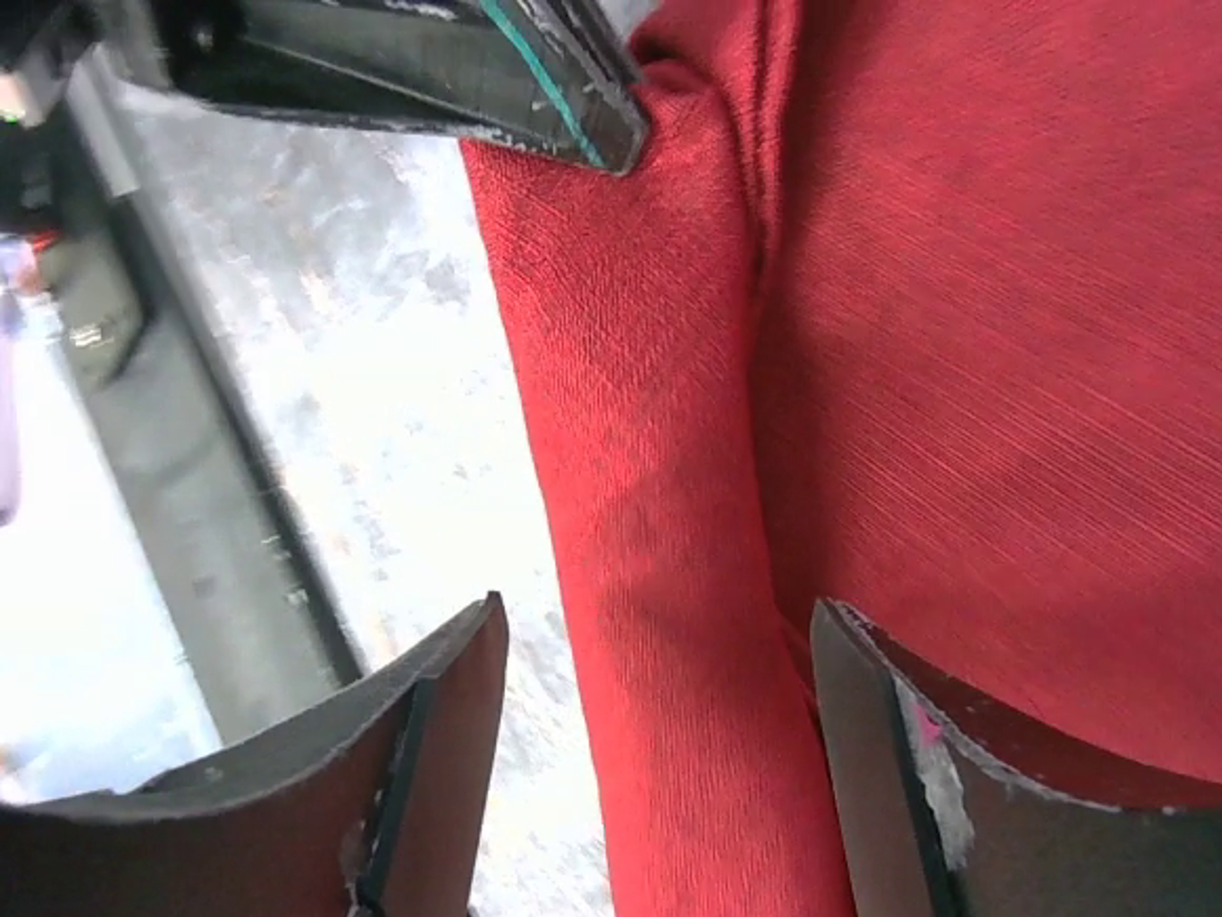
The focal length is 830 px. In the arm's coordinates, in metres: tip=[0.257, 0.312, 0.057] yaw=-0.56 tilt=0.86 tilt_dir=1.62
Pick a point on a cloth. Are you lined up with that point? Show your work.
Cloth: at (947, 331)
Spot straight below the gripper: (689, 606)
Error right in the picture ≈ 0.038 m
Error up in the picture ≈ 0.051 m
Picture right, in the arm's axes = (cos(yaw), sin(yaw)) = (cos(-0.56), sin(-0.56)) = (0.847, -0.531)
Picture up, in the arm's axes = (-sin(yaw), cos(yaw)) = (0.531, 0.847)
Move = error right · picture right + error up · picture up = 0.038 · (0.847, -0.531) + 0.051 · (0.531, 0.847) = (0.059, 0.023) m
Target = tip + move = (0.257, 0.312) + (0.059, 0.023) = (0.316, 0.335) m
Distance to move = √(0.059² + 0.023²) = 0.063 m
Lined up (within 0.02 m)? 0.063 ≥ 0.02, so no
